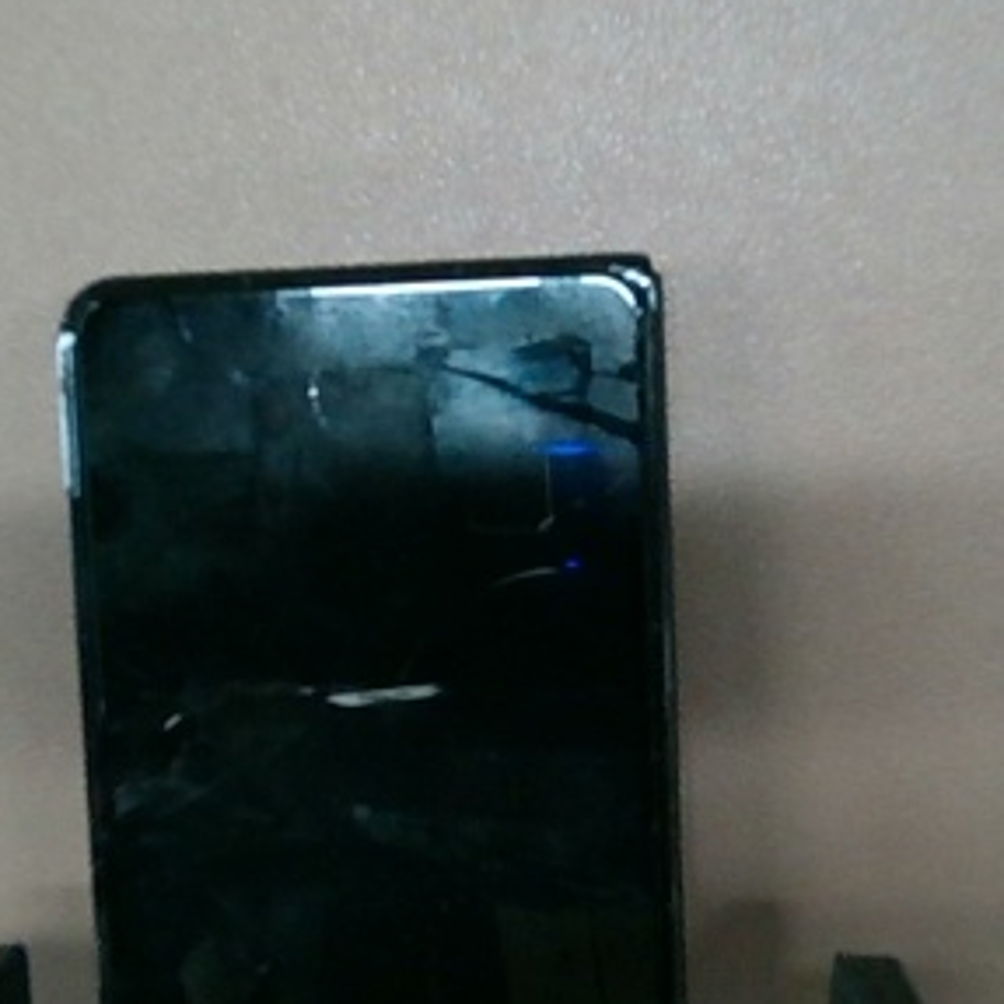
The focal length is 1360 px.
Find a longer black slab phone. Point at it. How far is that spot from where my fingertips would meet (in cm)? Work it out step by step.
Where the fingertips would meet: at (433, 982), depth ≈ 16.4 cm
Longer black slab phone: at (372, 522), depth ≈ 15.4 cm
Ahead = object depth − fingertip depth = 15.4 − 16.4 = -1.0 cm
Right of the fingertips ≈ -0.6 cm
Down from the fingertips ≈ -5.6 cm
Straight-line distance = √(ahead² + right² + down²) = √((-1.0)² + (-0.6)² + (-5.6)²) = 5.7 cm
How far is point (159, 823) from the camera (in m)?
0.16
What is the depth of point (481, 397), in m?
0.15
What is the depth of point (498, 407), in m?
0.15
